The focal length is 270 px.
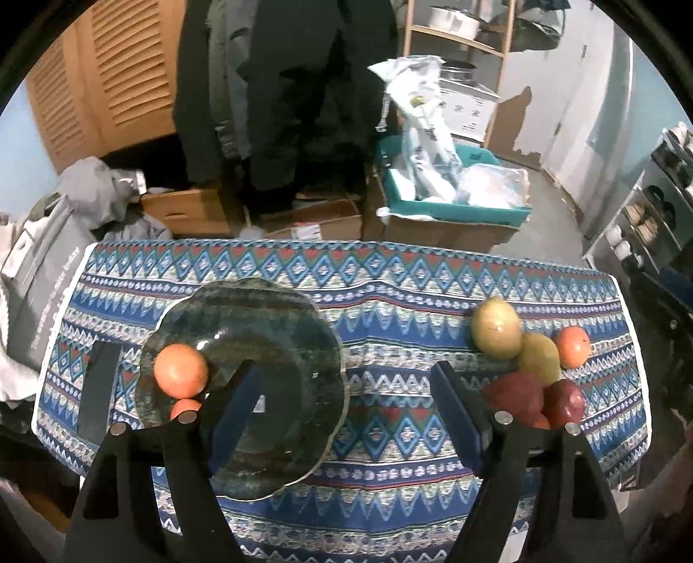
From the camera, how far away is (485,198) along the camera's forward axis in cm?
52.2

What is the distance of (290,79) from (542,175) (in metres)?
1.90

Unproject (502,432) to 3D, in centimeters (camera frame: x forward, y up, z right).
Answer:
(6.1, -4.2, 4.7)

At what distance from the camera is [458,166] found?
537 millimetres

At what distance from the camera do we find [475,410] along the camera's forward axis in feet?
0.24

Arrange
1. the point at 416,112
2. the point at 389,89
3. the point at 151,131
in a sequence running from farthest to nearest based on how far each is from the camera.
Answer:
1. the point at 151,131
2. the point at 416,112
3. the point at 389,89

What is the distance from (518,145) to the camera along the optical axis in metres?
1.31

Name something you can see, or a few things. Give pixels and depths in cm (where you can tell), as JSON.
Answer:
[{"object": "patterned tablecloth", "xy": [390, 278], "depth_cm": 33.2}, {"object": "teal bin", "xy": [449, 209], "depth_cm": 48.9}, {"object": "dark glass plate", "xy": [278, 320]}, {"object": "grey bag", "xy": [39, 278]}]

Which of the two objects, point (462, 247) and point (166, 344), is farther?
point (462, 247)

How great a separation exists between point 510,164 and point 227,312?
1.89 meters

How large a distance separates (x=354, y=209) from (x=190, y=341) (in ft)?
1.90

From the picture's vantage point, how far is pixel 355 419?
247 mm

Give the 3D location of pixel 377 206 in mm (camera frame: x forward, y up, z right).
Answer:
(587, 197, 76)

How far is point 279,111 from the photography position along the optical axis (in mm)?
400

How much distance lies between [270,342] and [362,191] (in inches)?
22.46

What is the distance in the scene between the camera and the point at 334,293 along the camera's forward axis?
34.0cm

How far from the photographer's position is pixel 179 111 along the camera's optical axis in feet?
1.31
